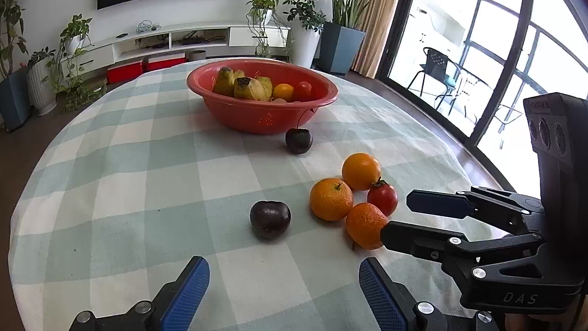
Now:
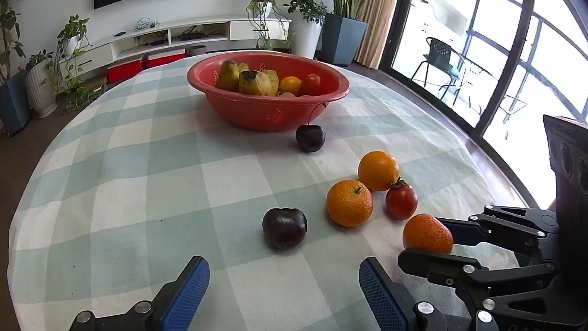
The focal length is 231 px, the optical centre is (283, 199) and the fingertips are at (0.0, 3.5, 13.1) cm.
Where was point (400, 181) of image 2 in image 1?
[380, 181]
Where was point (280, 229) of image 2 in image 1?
[265, 219]
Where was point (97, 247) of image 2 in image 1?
[98, 233]
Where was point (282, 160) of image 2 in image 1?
[272, 160]
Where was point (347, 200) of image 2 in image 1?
[329, 196]
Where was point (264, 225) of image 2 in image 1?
[251, 217]
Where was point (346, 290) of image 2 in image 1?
[327, 278]
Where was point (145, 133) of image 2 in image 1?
[146, 132]
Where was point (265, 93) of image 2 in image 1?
[257, 98]
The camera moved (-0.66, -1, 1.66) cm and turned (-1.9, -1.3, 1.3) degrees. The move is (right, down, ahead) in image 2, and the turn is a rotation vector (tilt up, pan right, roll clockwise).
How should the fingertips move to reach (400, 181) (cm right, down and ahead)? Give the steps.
Match in image 1: (380, 181)
Lens distortion: too large to triangulate
Depth ≈ 18.2 cm
Right of the camera ≈ 10.1 cm
Down from the camera ≈ -1.5 cm
Offset = (right, down, depth) − fingertips = (10.1, -1.5, 18.2) − (0.0, 3.5, 13.1) = (10.1, -5.0, 5.1) cm
Would the fingertips close on that exact spot? no
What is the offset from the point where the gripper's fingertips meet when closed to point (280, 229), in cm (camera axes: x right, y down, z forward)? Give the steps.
Match in image 1: (265, 219)
Lens distortion: small
Corrected for the turn = (265, 219) rotated by (1.9, 1.3, -1.3) degrees = (271, 212)
Parallax in y = 212 − 229 = -17 px
Pixels from centre = 212 − 199 = 13 px
Depth = (focal length × move down − pixels from centre × move ahead) ÷ parallax = (231 × (-1) − 13 × 1.66) ÷ (-17) = (-231 − 21.58) ÷ (-17) = -252.58 ÷ (-17) = 14.9 cm
Right of the camera = (x − centre x) × depth ÷ focal length = (280 − 283) × 14.9 ÷ 231 = -0.2 cm
Down from the camera = (y − centre y) × depth ÷ focal length = (229 − 199) × 14.9 ÷ 231 = 1.9 cm
Offset = (right, down, depth) − fingertips = (-0.2, 1.9, 14.9) − (0.0, 3.5, 13.1) = (-0.2, -1.6, 1.8) cm
Would the fingertips close on that exact spot? no
